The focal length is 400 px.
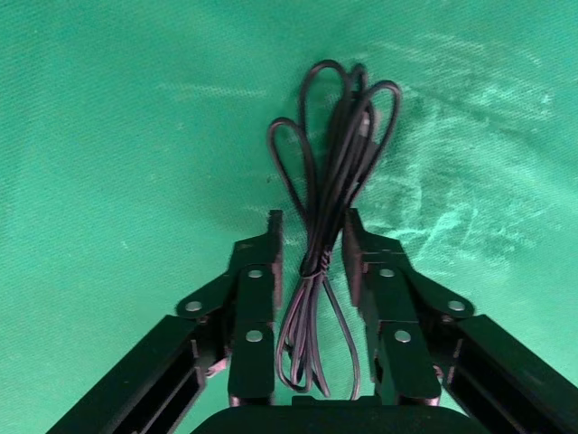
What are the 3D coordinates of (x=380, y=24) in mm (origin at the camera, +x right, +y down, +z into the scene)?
(35, -73, 150)

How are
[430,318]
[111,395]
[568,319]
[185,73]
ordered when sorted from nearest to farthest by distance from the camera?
[111,395]
[430,318]
[185,73]
[568,319]

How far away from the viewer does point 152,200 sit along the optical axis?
158mm

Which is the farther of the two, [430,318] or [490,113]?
[490,113]

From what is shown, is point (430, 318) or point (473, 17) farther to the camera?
point (473, 17)

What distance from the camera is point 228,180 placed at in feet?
0.527

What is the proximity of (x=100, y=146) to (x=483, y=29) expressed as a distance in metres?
0.156

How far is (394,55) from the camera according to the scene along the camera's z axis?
6.08 inches

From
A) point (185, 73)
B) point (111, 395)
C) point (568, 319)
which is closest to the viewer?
point (111, 395)

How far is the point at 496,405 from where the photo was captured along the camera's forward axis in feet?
0.271

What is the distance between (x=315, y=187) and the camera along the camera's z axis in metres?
0.164

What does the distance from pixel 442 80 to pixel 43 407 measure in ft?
0.753

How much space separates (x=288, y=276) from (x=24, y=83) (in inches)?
4.69

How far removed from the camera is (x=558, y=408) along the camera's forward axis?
0.227ft

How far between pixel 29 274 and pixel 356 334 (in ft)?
0.461

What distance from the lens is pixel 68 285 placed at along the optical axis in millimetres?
165

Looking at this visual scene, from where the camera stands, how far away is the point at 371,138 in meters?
0.162

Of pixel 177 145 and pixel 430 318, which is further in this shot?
pixel 177 145

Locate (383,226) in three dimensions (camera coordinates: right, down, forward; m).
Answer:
(0.043, 0.004, 0.178)

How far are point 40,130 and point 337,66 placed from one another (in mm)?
113

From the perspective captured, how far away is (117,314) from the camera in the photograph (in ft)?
0.565

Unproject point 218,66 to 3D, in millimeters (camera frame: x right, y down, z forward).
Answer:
(-26, -56, 146)

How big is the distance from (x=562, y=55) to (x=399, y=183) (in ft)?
0.276
